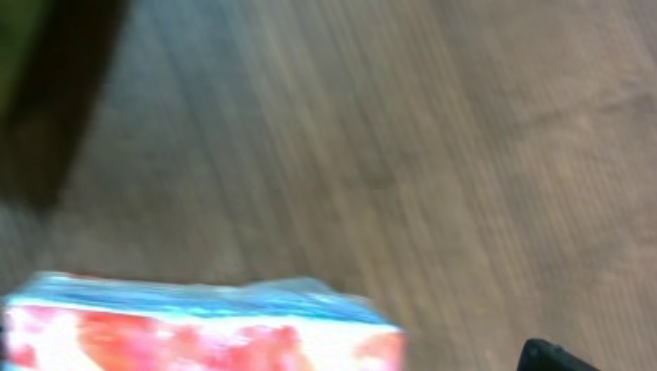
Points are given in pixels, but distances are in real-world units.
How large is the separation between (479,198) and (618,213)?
0.128ft

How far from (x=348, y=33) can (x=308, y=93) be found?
0.059ft

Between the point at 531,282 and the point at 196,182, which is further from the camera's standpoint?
the point at 531,282

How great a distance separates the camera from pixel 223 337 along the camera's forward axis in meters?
0.090

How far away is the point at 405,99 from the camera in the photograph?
0.440 feet

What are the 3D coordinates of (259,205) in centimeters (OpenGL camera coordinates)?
(-1.6, -0.5, -12.4)

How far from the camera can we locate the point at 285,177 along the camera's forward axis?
12.6 centimetres

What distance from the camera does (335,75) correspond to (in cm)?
12.9

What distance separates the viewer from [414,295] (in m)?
0.134

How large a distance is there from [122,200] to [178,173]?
0.014 meters

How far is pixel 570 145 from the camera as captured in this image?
0.478ft

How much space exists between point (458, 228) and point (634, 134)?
0.056 meters

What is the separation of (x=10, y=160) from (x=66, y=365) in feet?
0.166

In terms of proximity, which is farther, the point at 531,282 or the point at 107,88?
the point at 531,282

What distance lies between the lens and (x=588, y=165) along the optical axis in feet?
0.482

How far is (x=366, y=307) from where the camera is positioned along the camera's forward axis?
0.427ft

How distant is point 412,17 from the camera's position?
0.442ft

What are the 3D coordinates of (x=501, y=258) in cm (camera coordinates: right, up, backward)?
(4.2, -1.8, -14.0)

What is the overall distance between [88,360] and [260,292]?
0.045m

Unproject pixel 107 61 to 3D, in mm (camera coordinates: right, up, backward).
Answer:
(-50, 28, -115)
